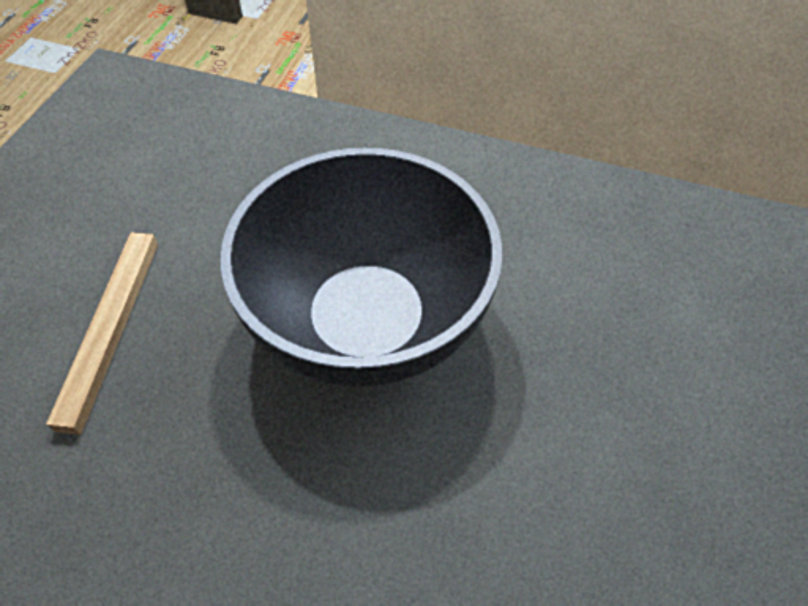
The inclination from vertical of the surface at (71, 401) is 90°.
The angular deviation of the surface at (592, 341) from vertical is 90°.
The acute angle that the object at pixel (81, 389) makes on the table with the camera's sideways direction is 84°.
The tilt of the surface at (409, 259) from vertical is 53°.
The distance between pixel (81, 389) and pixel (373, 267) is 0.155 m.
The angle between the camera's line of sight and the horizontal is 55°.
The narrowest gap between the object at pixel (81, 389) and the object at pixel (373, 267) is 0.068 m.
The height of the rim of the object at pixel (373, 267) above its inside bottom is 0.053 m.
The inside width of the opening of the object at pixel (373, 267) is 0.118 m.
